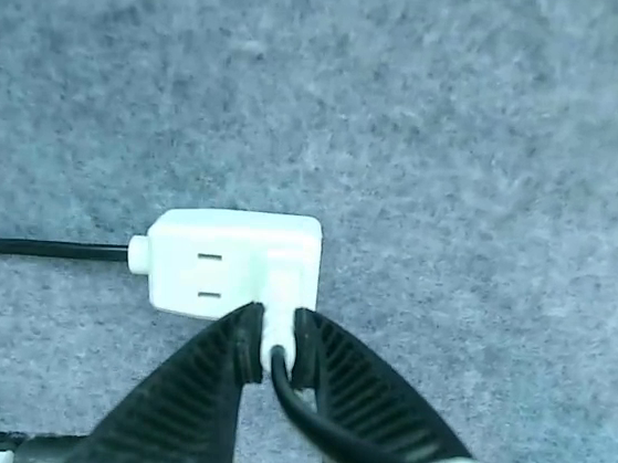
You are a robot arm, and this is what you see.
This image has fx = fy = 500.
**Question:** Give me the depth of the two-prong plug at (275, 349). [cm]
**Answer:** 11.5 centimetres

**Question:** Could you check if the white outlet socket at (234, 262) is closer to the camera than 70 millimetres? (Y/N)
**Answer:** N

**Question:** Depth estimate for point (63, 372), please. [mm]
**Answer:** 181 millimetres

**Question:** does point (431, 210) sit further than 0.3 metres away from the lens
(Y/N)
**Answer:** N

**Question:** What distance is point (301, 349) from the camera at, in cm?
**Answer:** 11.5 centimetres

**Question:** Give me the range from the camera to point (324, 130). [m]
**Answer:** 0.139 metres

